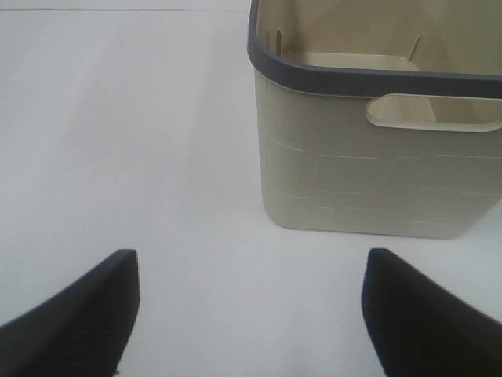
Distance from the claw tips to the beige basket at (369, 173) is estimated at 220 millimeters.
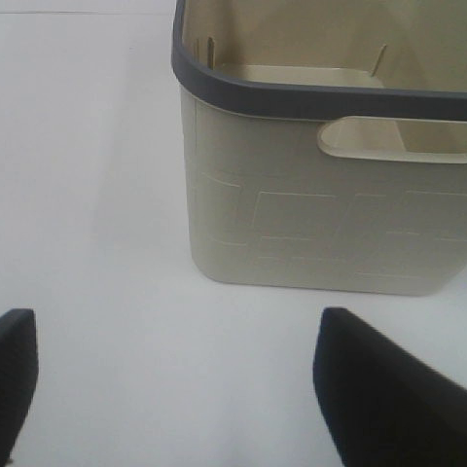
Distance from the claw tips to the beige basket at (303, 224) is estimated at 224 millimeters.
